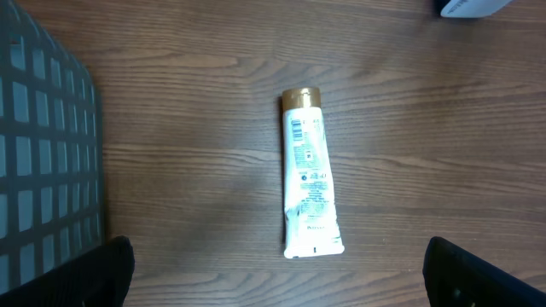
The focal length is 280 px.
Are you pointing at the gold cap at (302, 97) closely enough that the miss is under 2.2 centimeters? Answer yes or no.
No.
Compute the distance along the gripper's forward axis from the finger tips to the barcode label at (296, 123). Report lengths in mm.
Approx. 242 millimeters.
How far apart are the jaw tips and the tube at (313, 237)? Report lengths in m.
Approx. 0.259 meters.
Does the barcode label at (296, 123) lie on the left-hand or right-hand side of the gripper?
Right.
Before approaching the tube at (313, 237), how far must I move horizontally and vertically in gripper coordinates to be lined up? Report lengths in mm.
49 millimeters to the right, 169 millimeters down.
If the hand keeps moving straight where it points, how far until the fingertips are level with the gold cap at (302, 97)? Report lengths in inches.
Approx. 10.1 inches.
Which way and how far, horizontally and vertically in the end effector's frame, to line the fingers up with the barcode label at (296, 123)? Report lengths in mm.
27 millimeters to the right, 40 millimeters down.
